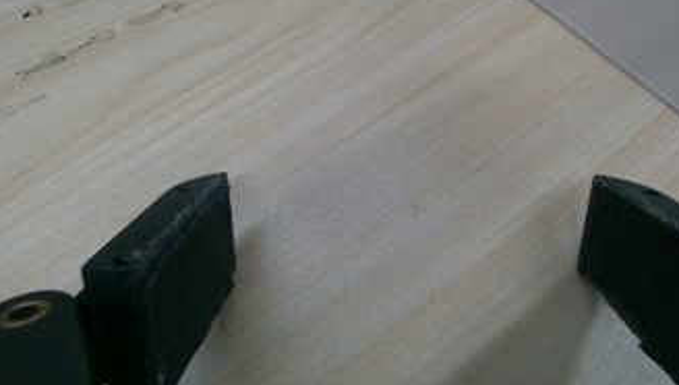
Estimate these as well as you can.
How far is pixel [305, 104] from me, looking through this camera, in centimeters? 13
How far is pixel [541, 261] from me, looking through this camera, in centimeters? 10
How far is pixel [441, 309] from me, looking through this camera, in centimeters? 10
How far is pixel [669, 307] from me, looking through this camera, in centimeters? 7
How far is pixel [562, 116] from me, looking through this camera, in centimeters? 12
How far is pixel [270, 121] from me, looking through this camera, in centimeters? 12
